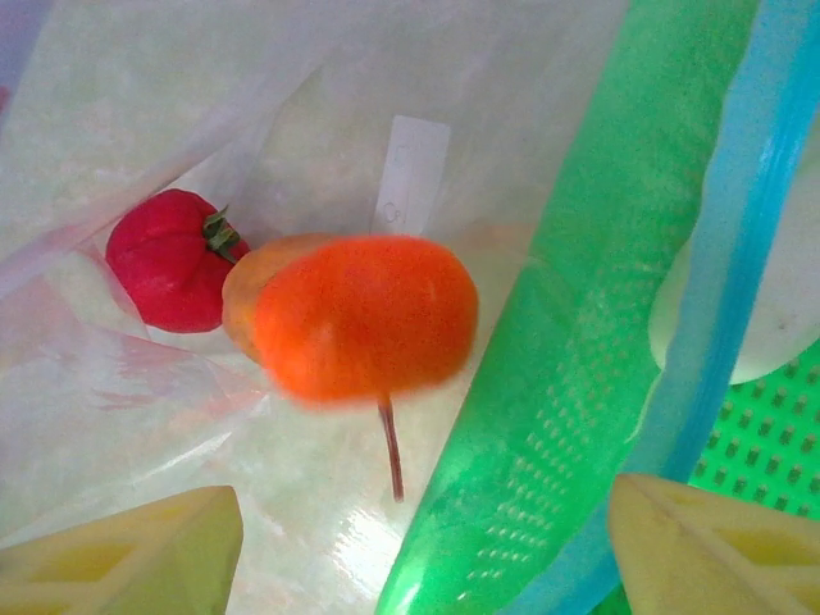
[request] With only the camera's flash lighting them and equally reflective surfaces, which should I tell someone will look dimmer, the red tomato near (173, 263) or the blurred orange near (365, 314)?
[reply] the red tomato
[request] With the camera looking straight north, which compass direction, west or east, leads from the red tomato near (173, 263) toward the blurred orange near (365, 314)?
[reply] east
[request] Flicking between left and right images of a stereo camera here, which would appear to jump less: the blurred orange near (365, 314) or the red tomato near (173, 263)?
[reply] the red tomato
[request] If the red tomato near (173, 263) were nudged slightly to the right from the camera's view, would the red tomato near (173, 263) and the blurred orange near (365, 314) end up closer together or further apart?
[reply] closer together
